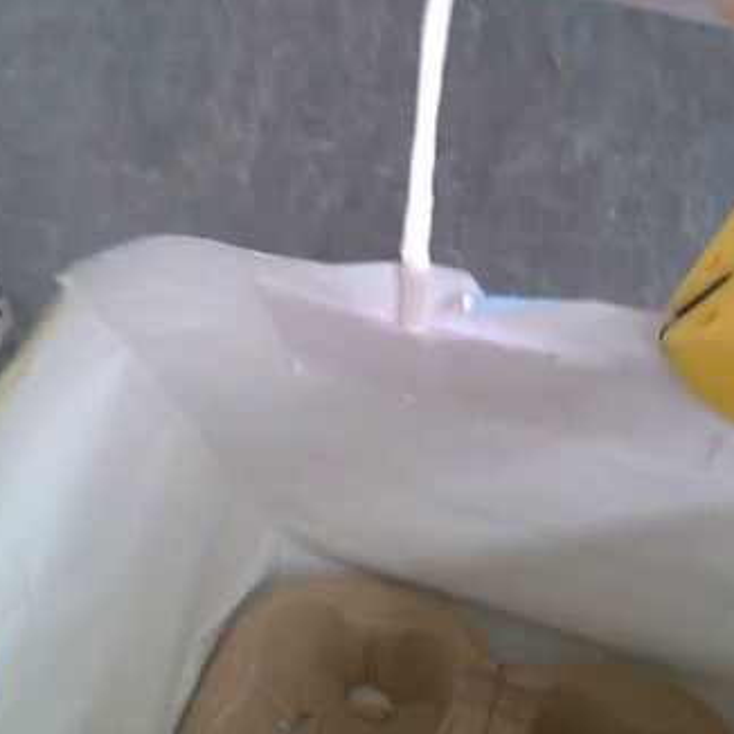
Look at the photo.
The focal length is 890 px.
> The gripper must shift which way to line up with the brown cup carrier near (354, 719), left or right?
left
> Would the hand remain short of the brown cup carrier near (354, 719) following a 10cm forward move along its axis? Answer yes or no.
Yes.
